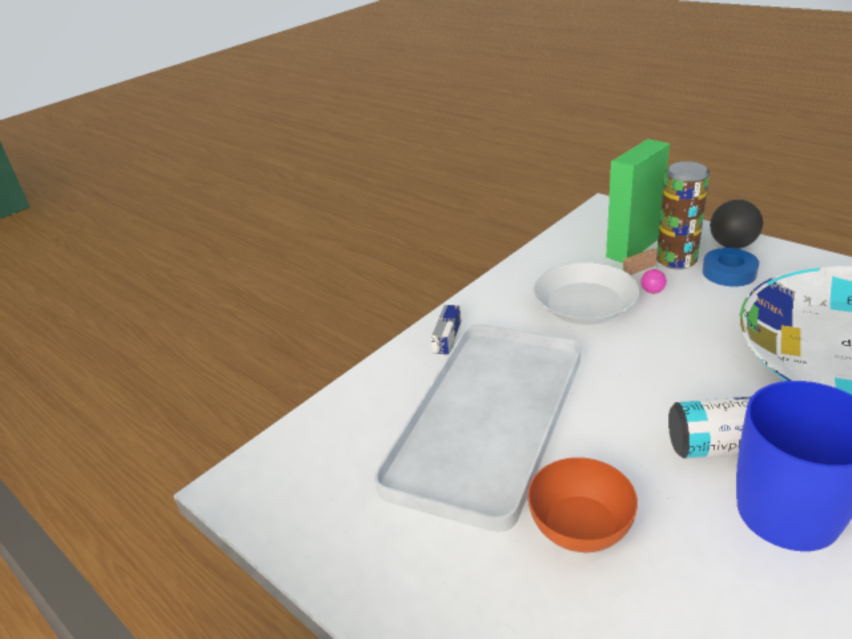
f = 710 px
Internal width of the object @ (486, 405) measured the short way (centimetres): 13.6
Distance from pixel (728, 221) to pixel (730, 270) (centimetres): 8.0
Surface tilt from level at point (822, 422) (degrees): 88
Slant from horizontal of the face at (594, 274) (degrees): 49
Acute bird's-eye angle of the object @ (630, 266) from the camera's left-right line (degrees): 26
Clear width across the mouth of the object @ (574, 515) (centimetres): 8.8
